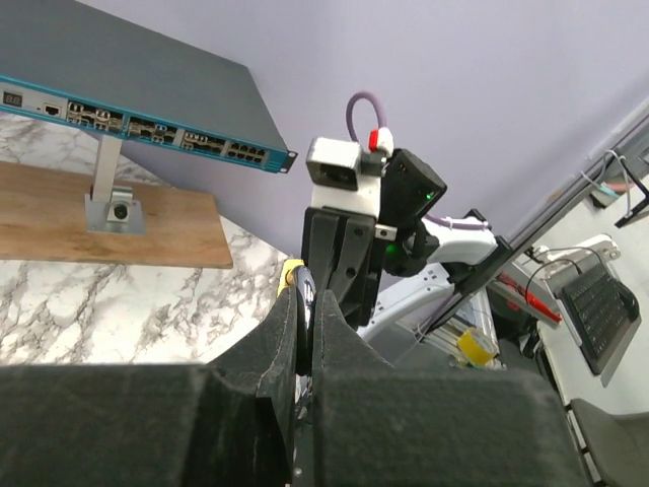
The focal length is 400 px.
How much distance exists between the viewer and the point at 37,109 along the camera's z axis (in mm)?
451

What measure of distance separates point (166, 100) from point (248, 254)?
0.413 metres

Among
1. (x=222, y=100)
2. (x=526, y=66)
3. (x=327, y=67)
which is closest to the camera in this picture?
(x=222, y=100)

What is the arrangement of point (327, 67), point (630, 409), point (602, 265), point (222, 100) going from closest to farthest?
1. point (222, 100)
2. point (327, 67)
3. point (602, 265)
4. point (630, 409)

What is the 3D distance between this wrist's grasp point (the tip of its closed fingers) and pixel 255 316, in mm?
655

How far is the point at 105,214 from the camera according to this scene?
0.737 meters

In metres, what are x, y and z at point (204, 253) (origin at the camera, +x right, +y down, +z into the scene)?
(-0.250, 0.010, 0.808)

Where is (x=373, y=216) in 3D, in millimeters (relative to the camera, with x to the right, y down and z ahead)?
(39, -27, 338)

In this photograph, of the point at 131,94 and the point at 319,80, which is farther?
the point at 319,80

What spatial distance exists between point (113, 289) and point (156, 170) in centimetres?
37.6

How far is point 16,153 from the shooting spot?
2.477 feet

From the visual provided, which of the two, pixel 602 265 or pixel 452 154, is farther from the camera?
pixel 602 265

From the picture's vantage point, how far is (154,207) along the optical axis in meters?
0.824

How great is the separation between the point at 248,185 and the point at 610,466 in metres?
1.951

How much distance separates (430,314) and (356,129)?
481 millimetres

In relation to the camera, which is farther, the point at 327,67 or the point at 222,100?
the point at 327,67

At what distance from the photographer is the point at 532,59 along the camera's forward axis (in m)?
0.671

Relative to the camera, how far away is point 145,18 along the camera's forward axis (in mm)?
769

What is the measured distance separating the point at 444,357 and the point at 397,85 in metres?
0.652

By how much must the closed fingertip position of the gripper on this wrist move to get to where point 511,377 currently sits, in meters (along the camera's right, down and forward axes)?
(0.023, -0.007, -0.115)

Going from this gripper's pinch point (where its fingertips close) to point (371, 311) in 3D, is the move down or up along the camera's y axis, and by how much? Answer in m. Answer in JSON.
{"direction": "down", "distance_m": 0.039}

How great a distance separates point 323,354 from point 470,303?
1.257 meters

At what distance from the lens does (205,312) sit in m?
0.726

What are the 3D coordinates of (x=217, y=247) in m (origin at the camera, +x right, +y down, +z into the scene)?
(-0.233, -0.003, 0.842)

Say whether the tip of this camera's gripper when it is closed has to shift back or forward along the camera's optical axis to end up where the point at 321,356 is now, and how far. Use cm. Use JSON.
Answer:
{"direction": "back", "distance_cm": 6.4}

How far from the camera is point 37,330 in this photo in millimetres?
558

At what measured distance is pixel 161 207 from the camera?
834mm
